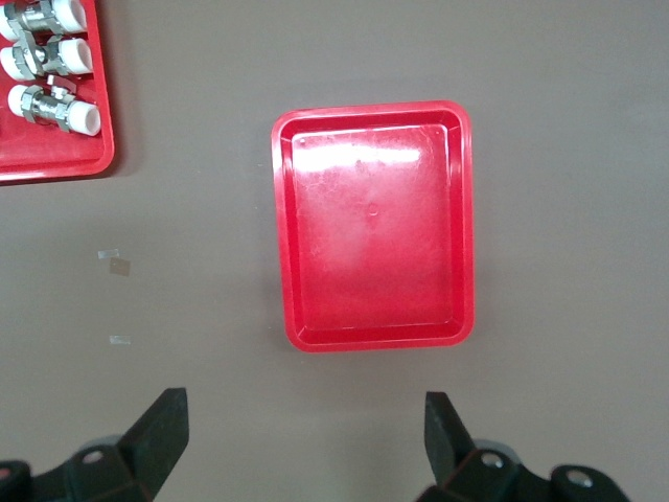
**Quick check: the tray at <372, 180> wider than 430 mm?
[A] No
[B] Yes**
A

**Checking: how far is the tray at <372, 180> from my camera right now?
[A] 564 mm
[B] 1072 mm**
A

